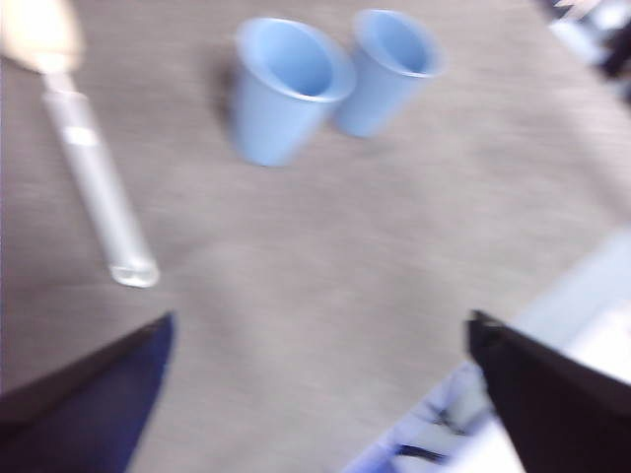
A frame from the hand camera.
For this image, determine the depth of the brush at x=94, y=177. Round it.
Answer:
That's 34 centimetres.
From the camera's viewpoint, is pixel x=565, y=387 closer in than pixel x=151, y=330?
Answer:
yep
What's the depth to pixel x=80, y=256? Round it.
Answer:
Maybe 32 centimetres.
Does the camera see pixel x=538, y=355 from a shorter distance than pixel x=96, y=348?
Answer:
yep
